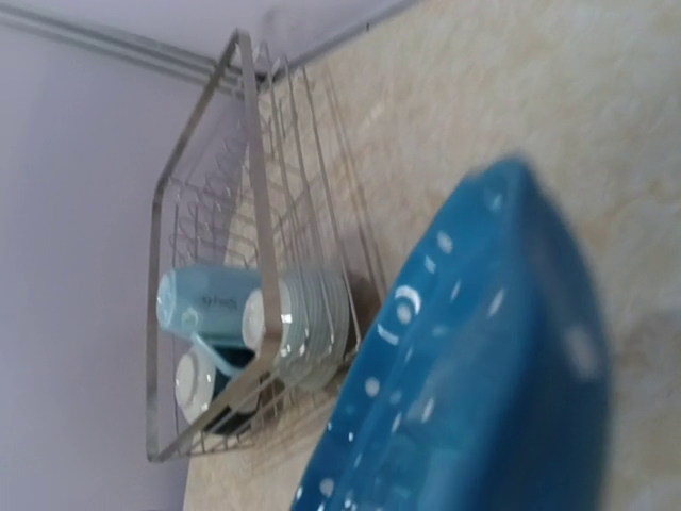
1. What's the camera depth reading for the spot at pixel (x=508, y=93), in millimetres? Answer in JSON.
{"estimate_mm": 364}
2. Say the depth of the spot at pixel (x=205, y=283). (in millimetres) Answer in JSON.
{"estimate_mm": 488}
3. More than 900 mm between the camera and the spot at pixel (x=510, y=20)? Answer in JSON.
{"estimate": false}
4. Please report the distance between the lens and the spot at pixel (x=51, y=124). (in millimetres) Answer in JSON.
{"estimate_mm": 689}
5. What's the 3D distance the spot at pixel (x=510, y=20) to the spot at pixel (x=118, y=285), in millimetres? Answer in JSON.
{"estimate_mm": 610}
6. Which is the closer of the two, the spot at pixel (x=118, y=285) or the spot at pixel (x=297, y=280)? Answer in JSON.
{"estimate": "spot at pixel (x=297, y=280)"}
